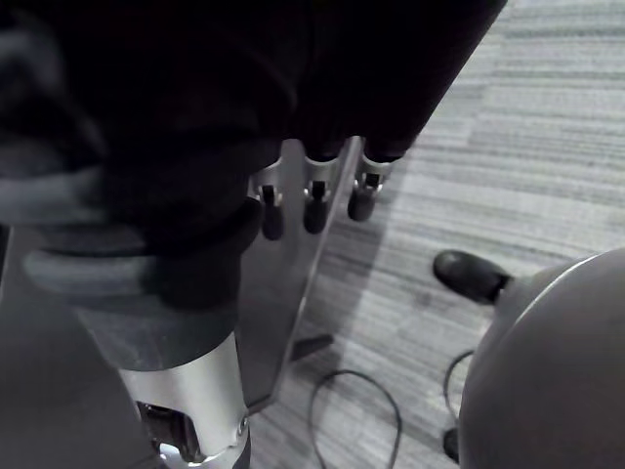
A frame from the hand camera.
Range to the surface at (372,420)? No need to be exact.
0.59 m
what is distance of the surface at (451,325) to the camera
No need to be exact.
0.52 m
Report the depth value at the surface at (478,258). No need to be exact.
0.51 m
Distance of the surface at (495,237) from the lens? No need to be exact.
0.50 m
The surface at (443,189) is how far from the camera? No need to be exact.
0.54 m
